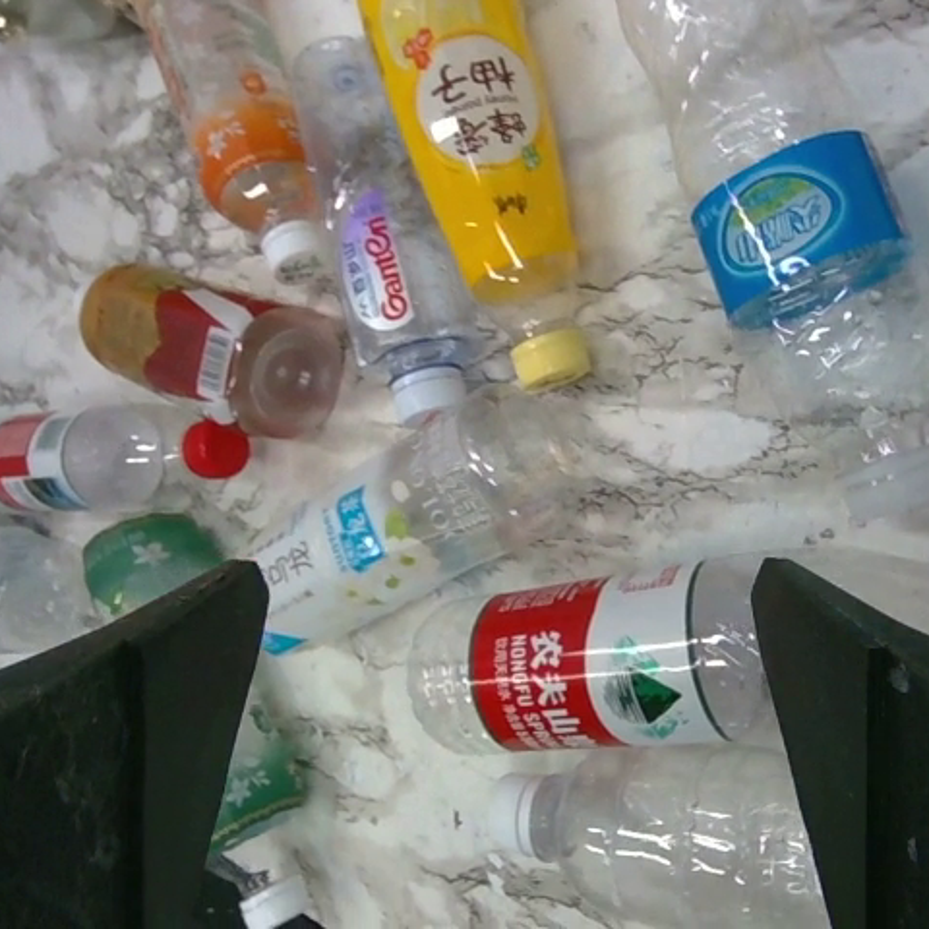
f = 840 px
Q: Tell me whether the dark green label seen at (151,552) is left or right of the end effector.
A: left
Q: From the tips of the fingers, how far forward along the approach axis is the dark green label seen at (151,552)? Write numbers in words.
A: one hundred seventy-one millimetres
